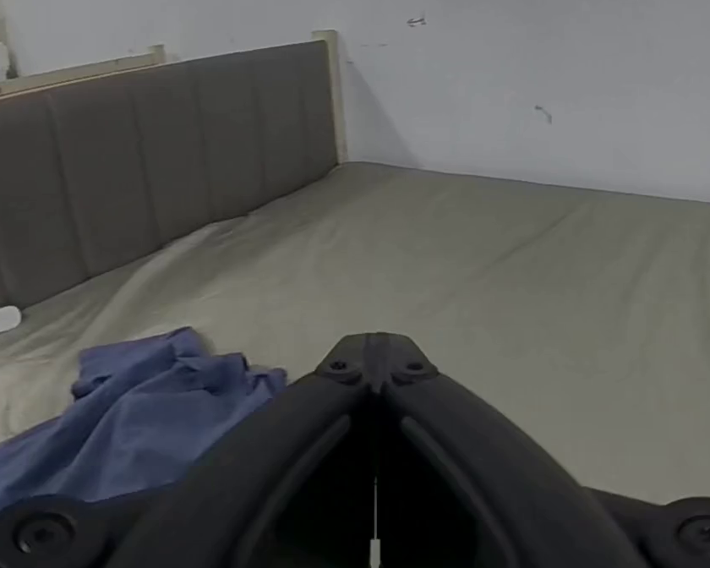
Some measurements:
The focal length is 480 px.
Q1. Which is further off, the surface at (439, 452) or the surface at (269, 253)?
A1. Of the two, the surface at (439, 452) and the surface at (269, 253), the farther is the surface at (269, 253).

Q2. Which is further off, the surface at (57, 29) or the surface at (601, 190)?
A2. Of the two, the surface at (57, 29) and the surface at (601, 190), the farther is the surface at (57, 29).

Q3. Which is further off, the surface at (655, 139) or the surface at (241, 291)?
A3. Of the two, the surface at (655, 139) and the surface at (241, 291), the farther is the surface at (655, 139).

Q4. How far is the surface at (444, 73) from where the picture was taken? Use inches.
A4. The depth at the surface at (444, 73) is 43.7 in.

Q5. The surface at (601, 190) is how far from the surface at (439, 452)? Use inches.
A5. Going straight from the surface at (439, 452) to the surface at (601, 190) covers 43.0 in.

Q6. How much is the distance from the surface at (444, 73) to the surface at (269, 253)? Use inches.
A6. The direct distance between the surface at (444, 73) and the surface at (269, 253) works out to 25.6 in.

